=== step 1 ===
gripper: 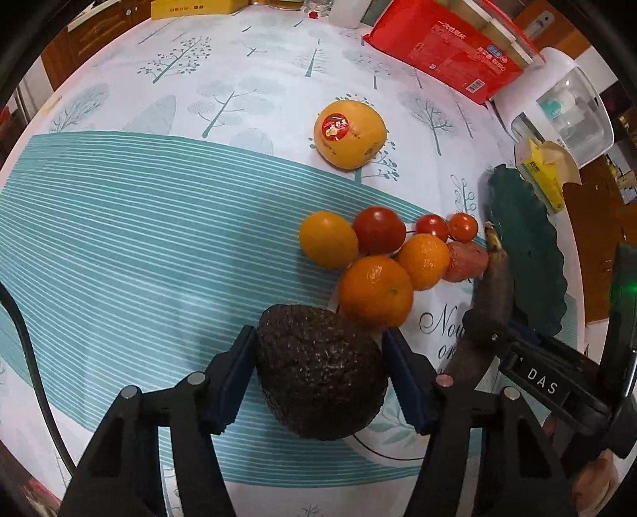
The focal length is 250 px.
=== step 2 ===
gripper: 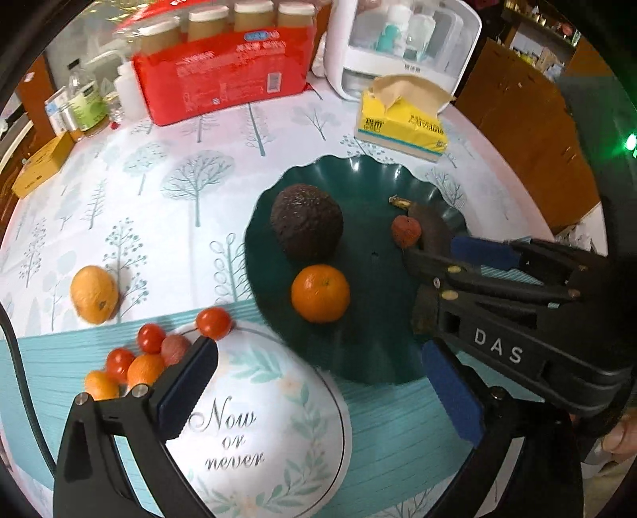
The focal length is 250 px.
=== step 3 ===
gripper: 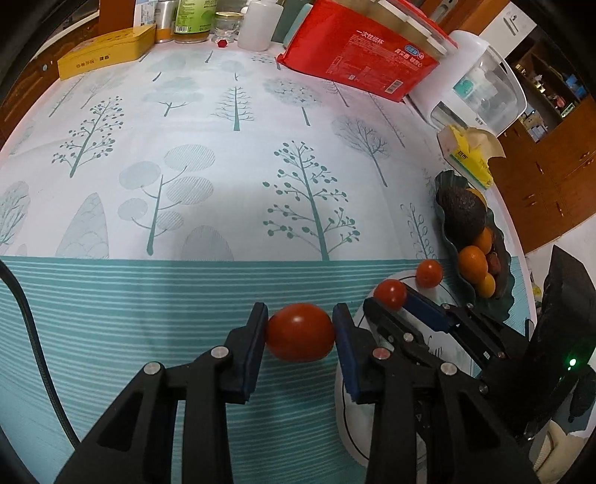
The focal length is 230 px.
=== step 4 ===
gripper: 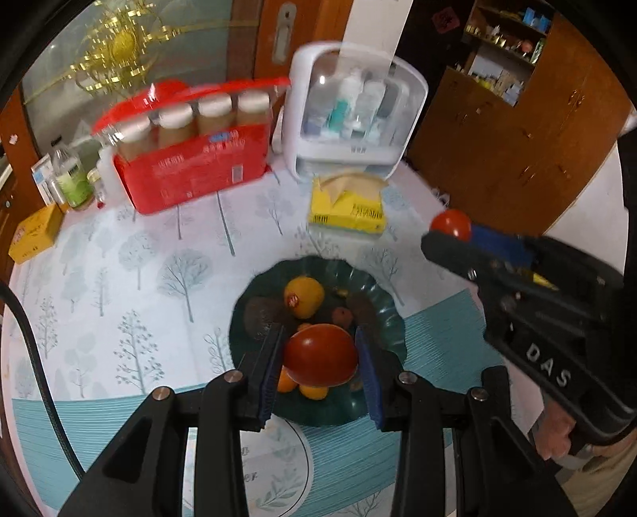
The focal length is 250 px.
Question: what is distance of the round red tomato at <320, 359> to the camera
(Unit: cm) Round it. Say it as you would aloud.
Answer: ten centimetres

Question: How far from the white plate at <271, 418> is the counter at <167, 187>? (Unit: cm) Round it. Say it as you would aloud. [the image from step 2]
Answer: twenty-seven centimetres

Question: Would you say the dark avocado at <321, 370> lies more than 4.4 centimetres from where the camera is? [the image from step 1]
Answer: yep

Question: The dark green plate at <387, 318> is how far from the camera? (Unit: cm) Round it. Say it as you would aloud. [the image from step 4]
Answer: thirty-three centimetres

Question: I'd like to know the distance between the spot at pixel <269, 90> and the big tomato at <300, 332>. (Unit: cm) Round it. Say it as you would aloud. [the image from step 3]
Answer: twenty-eight centimetres

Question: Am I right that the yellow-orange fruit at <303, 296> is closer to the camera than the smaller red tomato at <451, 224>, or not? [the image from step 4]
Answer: nope

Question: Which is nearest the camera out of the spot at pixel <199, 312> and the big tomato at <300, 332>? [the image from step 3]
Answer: the big tomato at <300, 332>

